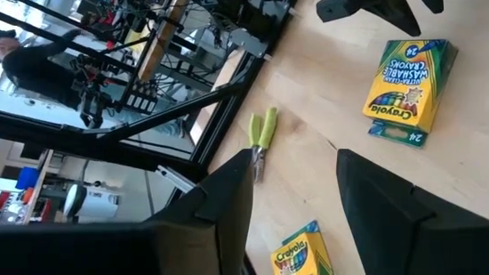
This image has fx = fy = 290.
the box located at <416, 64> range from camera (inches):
13
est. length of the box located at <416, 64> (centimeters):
12
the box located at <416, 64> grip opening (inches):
3
